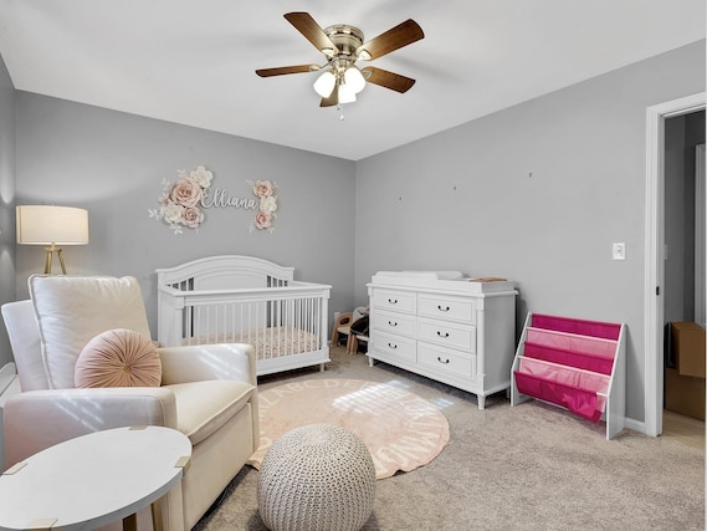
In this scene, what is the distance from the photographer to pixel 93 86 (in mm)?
2726

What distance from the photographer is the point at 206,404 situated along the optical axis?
1585 mm

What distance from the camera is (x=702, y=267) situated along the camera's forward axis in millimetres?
2973

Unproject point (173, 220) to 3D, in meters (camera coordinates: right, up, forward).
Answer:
(-1.67, 0.41, 3.46)

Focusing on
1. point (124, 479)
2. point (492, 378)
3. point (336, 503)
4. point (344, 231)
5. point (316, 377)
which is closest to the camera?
point (124, 479)

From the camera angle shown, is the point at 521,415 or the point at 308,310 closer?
the point at 521,415

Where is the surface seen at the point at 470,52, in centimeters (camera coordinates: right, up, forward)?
(70, 127, 227)

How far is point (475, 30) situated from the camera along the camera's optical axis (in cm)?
206

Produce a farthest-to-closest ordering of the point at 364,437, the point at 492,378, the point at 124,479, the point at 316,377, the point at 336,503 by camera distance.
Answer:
the point at 316,377 > the point at 492,378 > the point at 364,437 > the point at 336,503 > the point at 124,479

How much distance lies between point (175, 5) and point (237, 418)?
2034mm

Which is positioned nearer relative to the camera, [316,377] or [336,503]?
[336,503]

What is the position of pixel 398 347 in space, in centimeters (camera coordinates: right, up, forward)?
(40, -73, 339)

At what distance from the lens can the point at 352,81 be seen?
2.10 meters

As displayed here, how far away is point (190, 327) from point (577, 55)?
10.5 ft

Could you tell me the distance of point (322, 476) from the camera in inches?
53.6

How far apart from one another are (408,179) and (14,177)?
3.36 metres

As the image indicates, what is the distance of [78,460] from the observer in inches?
39.8

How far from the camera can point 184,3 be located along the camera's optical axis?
183 cm

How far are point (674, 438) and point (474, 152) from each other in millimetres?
2439

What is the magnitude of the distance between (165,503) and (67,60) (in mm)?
2654

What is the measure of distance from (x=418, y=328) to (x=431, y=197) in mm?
1356

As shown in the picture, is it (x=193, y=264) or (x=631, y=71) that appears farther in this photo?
(x=193, y=264)

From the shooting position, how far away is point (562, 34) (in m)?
2.11
